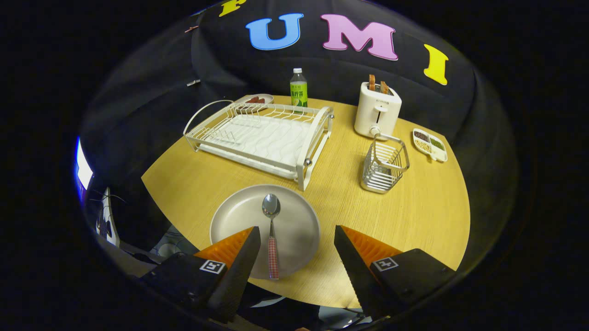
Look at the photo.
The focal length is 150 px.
- I'd like the distance from the camera to the white toaster at (377, 112). In m, please. Return JSON.
- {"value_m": 0.338}
- What's the as-the-crow-flies distance from the grey round plate at (294, 220) to the wooden table at (414, 216) (m)? Return JSON.
- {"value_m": 0.250}
- Is the grey round plate at (294, 220) less than 0.12 m from the camera? Return JSON.
- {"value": false}
